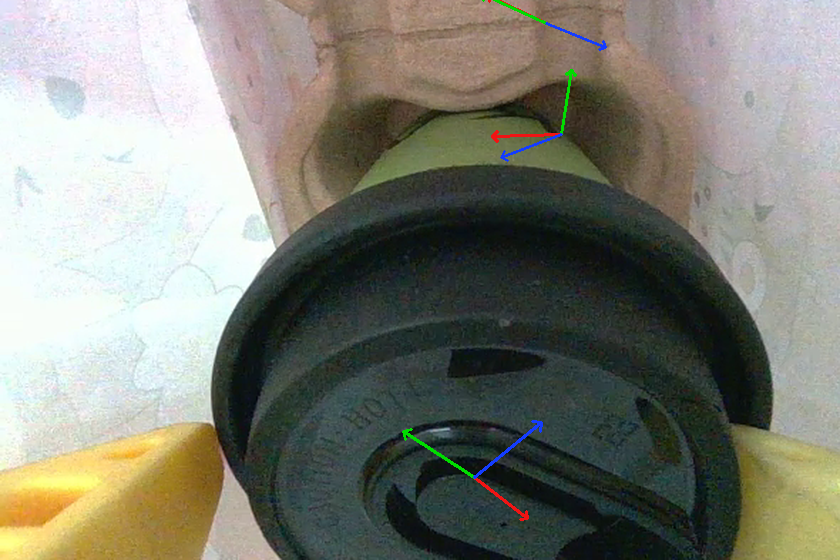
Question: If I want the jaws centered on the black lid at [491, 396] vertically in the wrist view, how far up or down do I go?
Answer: The tool-frame vertical offset from the gripper line to the black lid at [491, 396] comes out to 2 centimetres up.

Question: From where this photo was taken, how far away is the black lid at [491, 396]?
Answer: Relative to the camera, the black lid at [491, 396] sits at a depth of 8 centimetres.

